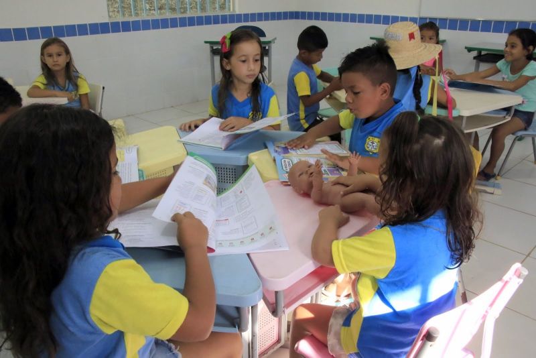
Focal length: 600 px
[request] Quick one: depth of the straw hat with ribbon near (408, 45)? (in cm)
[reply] 275.0 centimetres
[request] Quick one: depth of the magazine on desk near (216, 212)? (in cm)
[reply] 162.4 centimetres
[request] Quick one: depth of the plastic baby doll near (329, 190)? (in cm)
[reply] 170.5 centimetres
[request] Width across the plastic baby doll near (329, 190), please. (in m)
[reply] 0.165 metres
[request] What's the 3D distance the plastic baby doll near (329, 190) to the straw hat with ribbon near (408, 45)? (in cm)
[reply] 131.4 centimetres
